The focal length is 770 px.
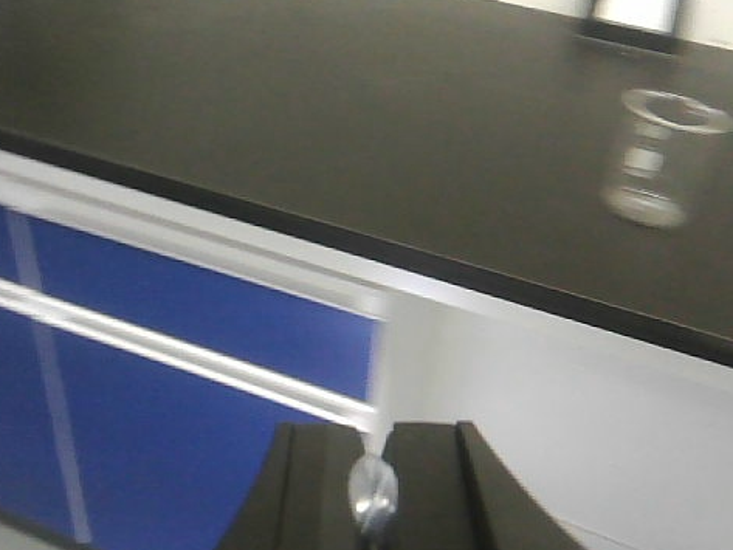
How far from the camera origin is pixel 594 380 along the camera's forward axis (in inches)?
40.63

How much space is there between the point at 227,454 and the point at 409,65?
19.04 inches

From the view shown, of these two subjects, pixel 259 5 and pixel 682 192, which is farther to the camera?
pixel 259 5

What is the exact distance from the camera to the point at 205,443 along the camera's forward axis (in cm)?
85.3

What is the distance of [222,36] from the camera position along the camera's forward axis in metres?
0.901

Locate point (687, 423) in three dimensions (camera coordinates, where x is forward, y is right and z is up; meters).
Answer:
(1.032, 0.431, -0.201)

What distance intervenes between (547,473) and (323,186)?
0.703m

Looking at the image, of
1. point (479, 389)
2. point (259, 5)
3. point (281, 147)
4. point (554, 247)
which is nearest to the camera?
point (554, 247)

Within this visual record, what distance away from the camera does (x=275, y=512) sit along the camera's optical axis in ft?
0.311

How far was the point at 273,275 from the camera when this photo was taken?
0.699 m

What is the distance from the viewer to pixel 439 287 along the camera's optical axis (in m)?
0.613

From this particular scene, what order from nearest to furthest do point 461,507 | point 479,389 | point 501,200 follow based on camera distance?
point 461,507 < point 501,200 < point 479,389

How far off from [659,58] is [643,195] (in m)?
0.405

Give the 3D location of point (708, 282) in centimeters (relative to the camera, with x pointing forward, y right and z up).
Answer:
(58.1, 25.9, -0.6)

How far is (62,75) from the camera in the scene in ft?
2.550

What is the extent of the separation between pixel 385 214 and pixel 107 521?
2.359ft

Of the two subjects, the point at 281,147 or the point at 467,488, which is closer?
the point at 467,488

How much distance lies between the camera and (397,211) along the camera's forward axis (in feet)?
2.060

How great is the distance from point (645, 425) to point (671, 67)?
0.477 m

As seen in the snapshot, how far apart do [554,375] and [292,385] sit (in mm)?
430

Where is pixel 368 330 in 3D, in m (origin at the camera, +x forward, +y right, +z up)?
(0.701, 0.001, -0.051)

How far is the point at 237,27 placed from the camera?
929mm

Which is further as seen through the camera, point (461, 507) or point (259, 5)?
point (259, 5)
